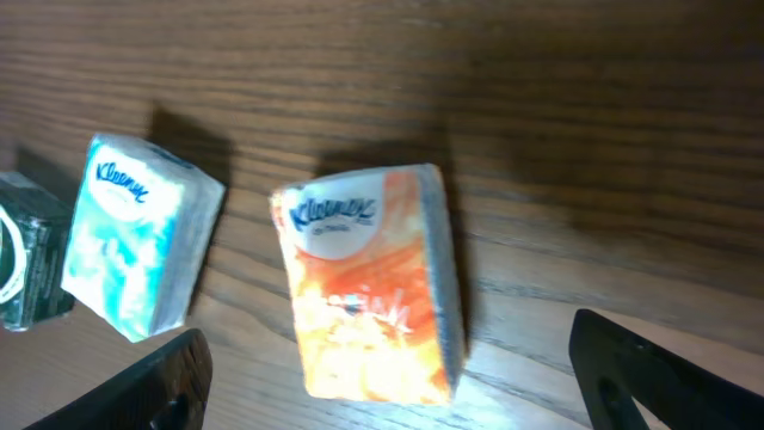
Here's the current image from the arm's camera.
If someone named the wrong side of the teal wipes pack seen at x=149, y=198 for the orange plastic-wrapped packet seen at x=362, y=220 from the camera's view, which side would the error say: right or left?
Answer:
Left
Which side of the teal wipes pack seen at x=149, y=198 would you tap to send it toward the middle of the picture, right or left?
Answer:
Left
